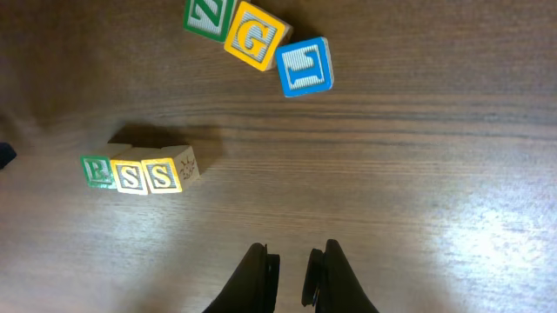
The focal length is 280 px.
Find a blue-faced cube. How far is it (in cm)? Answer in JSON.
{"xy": [305, 66], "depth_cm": 16.8}
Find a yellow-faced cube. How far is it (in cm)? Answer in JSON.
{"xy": [259, 31], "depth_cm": 16.7}
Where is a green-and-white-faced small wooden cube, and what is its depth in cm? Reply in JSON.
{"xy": [210, 13], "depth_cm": 16.9}
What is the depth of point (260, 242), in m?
0.265
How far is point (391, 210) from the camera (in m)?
0.223
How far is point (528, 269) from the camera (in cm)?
21.6
